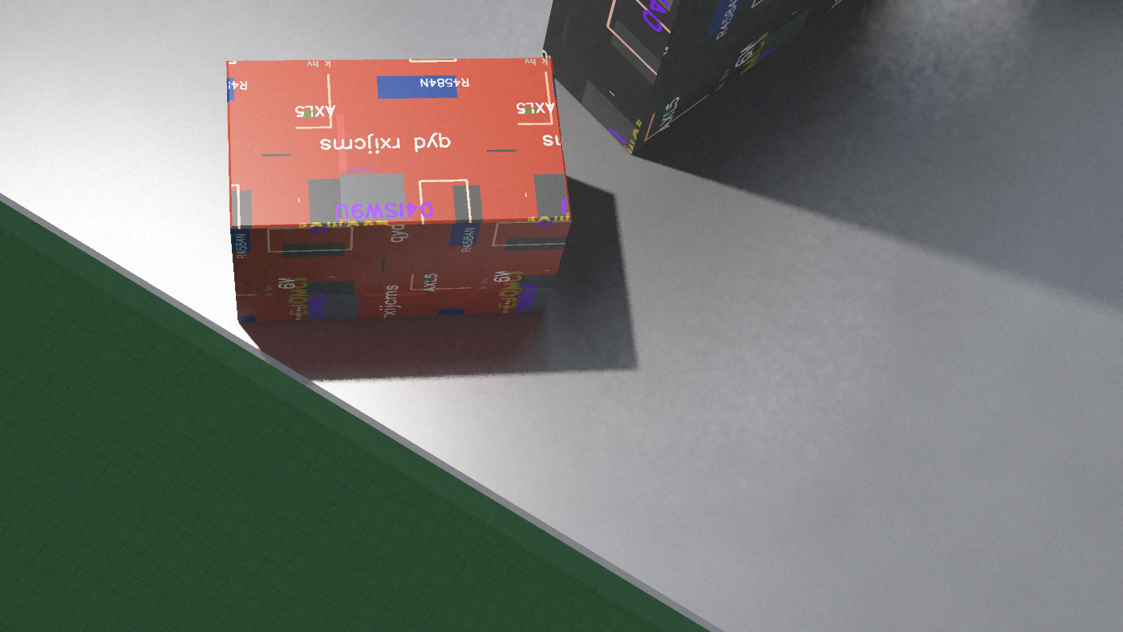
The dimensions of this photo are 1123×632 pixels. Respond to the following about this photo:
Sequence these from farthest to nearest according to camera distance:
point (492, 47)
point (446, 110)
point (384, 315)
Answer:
point (492, 47)
point (384, 315)
point (446, 110)

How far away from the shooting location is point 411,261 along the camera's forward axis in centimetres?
59.6

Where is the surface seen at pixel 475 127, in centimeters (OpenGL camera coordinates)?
(-3.0, 6.6, -59.2)

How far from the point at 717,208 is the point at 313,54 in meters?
0.17

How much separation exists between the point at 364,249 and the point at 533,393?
8.9 centimetres

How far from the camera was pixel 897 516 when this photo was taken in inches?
24.65

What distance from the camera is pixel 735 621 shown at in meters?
0.60

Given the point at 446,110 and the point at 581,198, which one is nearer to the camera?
the point at 446,110

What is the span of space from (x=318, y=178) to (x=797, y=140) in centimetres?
21.7

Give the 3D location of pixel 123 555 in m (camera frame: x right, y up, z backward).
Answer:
(-0.387, -0.211, -1.497)

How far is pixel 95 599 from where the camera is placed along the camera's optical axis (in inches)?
58.14

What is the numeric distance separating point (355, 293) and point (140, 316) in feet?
3.41

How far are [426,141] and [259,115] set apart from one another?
0.189 ft

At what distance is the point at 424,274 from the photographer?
23.86 inches

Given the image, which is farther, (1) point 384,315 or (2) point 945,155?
(2) point 945,155

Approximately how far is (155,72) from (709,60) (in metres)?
0.22

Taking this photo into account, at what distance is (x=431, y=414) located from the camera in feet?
2.03

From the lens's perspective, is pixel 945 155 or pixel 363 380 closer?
pixel 363 380

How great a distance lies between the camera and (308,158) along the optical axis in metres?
0.58

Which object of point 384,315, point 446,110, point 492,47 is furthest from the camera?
point 492,47

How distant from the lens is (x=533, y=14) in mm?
705

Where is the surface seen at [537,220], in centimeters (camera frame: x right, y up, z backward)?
(-0.8, 3.2, -57.9)

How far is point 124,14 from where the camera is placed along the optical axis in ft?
2.23
